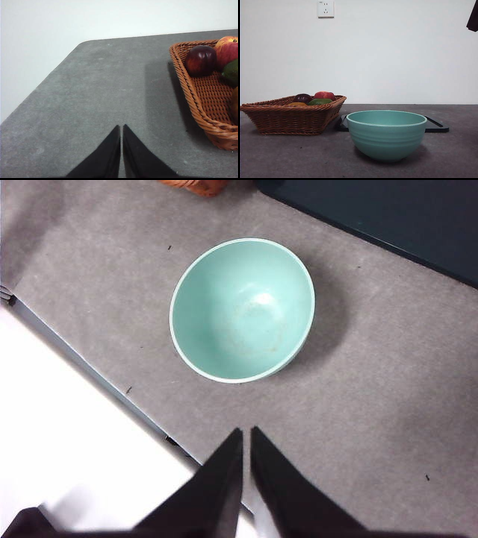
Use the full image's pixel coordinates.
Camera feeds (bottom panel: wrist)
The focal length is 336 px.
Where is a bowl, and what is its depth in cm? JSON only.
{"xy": [242, 311], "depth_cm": 31.9}
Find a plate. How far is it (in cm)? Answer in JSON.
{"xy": [403, 217], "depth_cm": 29.4}
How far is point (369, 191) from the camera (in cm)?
30.9
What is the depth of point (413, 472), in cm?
25.4
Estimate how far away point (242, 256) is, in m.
0.284
